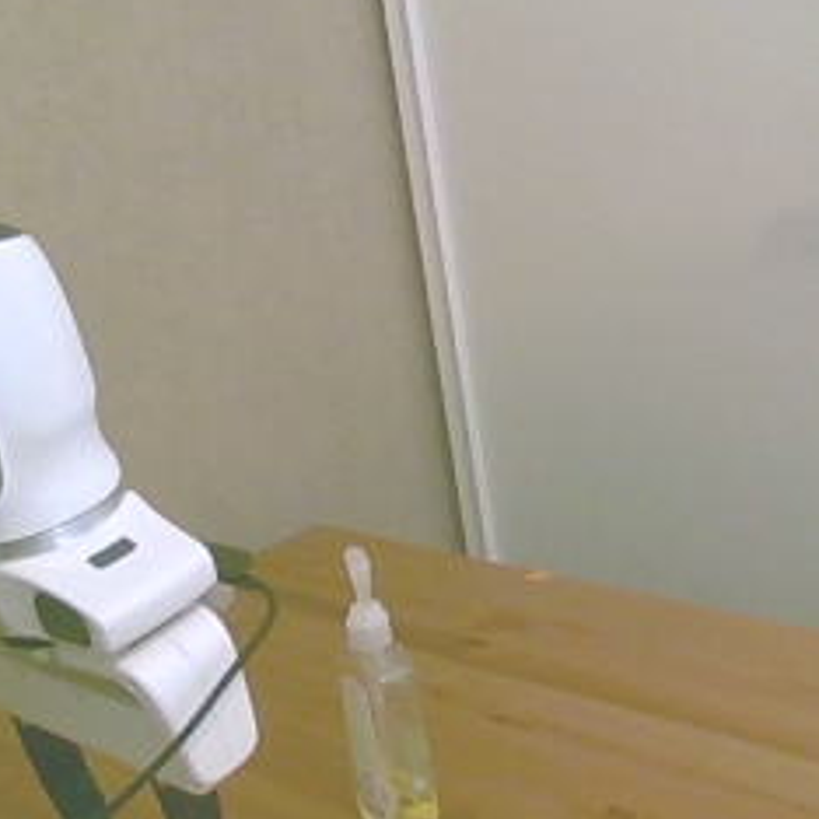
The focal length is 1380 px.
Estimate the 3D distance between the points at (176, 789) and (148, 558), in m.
0.12
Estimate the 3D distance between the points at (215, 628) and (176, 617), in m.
0.02
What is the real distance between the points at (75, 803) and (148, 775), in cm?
9.7
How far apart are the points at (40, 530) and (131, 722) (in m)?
0.10
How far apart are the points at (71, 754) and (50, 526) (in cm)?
17.2
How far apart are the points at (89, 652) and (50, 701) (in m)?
0.08
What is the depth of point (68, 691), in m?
0.65
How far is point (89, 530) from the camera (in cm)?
60.7
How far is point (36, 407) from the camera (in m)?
0.58
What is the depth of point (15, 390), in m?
0.57
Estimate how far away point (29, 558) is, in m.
0.59
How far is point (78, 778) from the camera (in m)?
0.71
